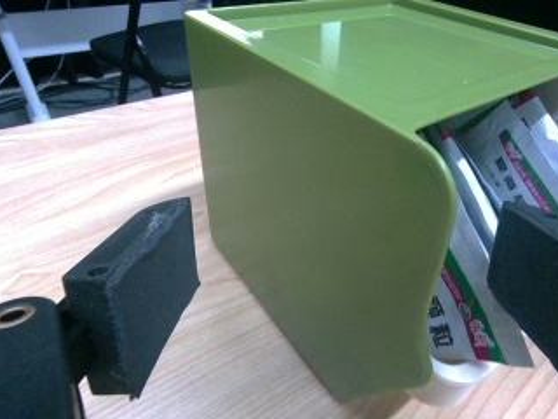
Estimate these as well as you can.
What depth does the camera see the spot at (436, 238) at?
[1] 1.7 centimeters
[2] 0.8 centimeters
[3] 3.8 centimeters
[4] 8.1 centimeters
[4] 8.1 centimeters
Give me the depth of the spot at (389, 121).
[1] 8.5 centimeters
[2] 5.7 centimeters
[1] 8.5 centimeters
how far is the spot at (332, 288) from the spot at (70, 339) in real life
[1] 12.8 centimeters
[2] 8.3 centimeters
[2] 8.3 centimeters
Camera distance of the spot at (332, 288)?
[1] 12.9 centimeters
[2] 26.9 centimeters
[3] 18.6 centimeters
[1] 12.9 centimeters
